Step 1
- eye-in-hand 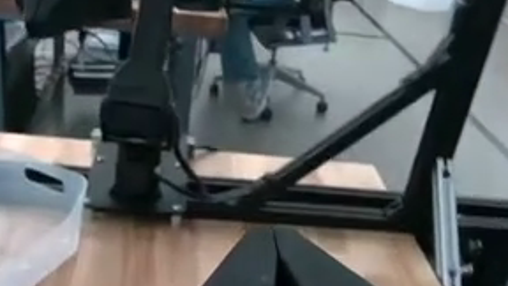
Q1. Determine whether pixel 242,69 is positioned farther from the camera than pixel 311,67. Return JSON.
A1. {"answer": false}

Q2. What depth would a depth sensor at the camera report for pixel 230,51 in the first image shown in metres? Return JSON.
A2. {"answer_m": 2.79}

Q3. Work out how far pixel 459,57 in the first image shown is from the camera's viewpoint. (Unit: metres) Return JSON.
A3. {"answer_m": 0.65}

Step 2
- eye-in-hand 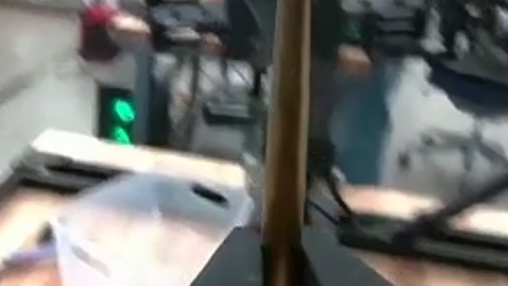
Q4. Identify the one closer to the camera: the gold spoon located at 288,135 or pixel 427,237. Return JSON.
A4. {"answer": "gold spoon located at 288,135"}

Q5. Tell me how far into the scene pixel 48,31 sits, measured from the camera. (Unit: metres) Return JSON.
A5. {"answer_m": 4.78}

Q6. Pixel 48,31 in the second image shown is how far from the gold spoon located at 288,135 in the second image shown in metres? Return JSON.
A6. {"answer_m": 5.09}

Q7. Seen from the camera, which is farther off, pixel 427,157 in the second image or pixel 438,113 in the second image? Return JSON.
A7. {"answer": "pixel 438,113 in the second image"}

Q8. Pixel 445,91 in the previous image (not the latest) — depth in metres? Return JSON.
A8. {"answer_m": 0.67}

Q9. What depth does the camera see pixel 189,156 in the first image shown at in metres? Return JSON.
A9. {"answer_m": 0.84}

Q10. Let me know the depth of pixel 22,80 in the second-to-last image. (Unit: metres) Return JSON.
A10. {"answer_m": 2.05}

